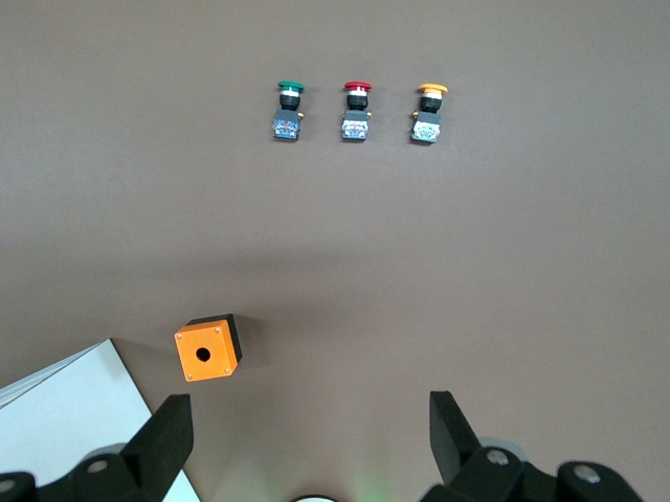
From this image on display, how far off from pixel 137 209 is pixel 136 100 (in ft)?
0.535

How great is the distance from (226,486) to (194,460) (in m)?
0.074

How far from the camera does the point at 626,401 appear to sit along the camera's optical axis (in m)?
0.654

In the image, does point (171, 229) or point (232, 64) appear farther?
point (171, 229)

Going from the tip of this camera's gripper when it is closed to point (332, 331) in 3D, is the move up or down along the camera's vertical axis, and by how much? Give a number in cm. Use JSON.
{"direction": "down", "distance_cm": 6.6}

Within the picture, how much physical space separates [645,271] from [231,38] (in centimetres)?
71.4

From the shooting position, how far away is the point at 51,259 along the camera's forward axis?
0.648 m

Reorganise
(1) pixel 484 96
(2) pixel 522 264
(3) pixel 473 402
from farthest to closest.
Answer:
(3) pixel 473 402, (2) pixel 522 264, (1) pixel 484 96

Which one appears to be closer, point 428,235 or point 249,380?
point 428,235

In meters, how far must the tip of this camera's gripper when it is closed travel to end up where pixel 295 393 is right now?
0.541

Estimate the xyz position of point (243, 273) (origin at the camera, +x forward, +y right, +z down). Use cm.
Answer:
(64.1, -14.9, 3.3)

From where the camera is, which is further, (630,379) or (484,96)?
(630,379)

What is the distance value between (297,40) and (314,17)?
39 millimetres

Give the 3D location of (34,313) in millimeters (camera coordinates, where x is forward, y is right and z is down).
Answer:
(664, -502, 100)

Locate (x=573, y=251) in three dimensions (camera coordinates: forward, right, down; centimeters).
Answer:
(61.6, 36.1, -0.2)

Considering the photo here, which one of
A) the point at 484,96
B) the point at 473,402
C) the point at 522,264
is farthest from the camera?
the point at 473,402

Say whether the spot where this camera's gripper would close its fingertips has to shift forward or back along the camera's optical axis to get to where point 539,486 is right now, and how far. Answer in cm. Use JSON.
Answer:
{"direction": "back", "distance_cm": 6.4}

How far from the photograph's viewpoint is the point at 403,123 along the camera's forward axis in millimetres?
594

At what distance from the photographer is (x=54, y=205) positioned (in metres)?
0.632

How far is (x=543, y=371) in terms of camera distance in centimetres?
65.0

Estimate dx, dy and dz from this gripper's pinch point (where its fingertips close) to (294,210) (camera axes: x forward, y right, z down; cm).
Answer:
(45.7, -5.5, -12.4)

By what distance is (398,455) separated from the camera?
0.685 m

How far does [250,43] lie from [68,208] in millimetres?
382

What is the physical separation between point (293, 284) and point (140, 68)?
1.296 feet

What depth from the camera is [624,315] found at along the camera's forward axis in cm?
63.0

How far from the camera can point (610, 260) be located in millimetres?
616

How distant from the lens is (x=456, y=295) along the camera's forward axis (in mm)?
634
